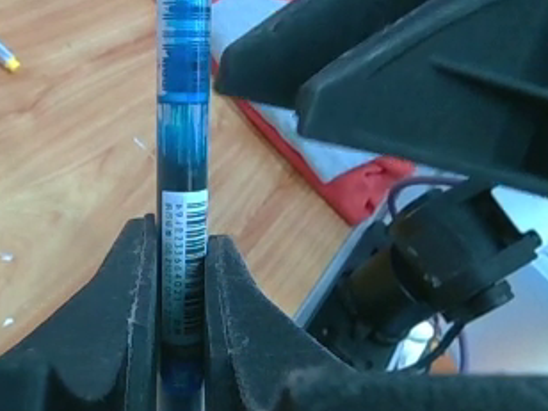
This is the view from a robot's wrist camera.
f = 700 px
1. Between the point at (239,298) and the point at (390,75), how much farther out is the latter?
The front-to-back separation from the point at (239,298) back to the point at (390,75) is 4.8 centimetres.
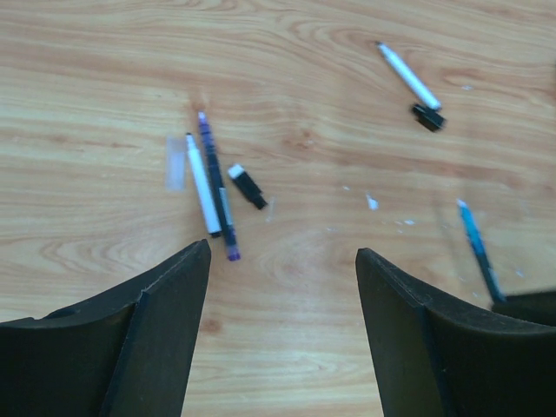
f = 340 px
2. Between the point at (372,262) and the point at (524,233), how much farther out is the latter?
The front-to-back separation from the point at (372,262) back to the point at (524,233) is 22.3 centimetres.
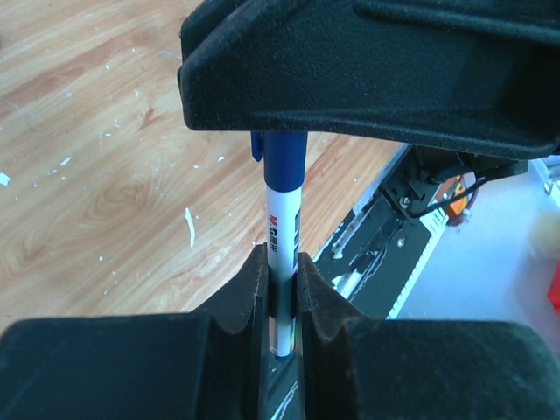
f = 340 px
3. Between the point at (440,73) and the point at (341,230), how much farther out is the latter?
The front-to-back separation from the point at (440,73) back to the point at (341,230) is 31.5 centimetres.
